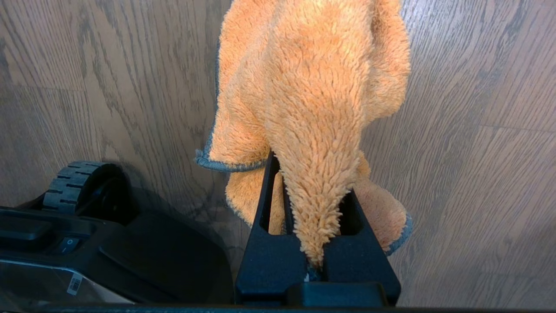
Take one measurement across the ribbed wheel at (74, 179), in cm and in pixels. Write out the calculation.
Real size ≈ 6.1 cm
Opposite edges: (64, 167), (88, 197)
Size in the image = √((88 − 64)² + (197 − 167)²) = 38 px
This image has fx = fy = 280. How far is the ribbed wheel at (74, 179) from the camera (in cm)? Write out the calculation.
Depth = focal length × real size / size in the image = 280 × 6.1 / 38 = 44.9 cm
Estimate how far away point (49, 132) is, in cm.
47.7
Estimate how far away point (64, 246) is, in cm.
32.9
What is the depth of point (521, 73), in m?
0.35
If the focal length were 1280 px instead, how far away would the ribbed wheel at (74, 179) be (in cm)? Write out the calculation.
Depth = focal length × real size / size in the image = 1280 × 6.1 / 38 = 205.5 cm
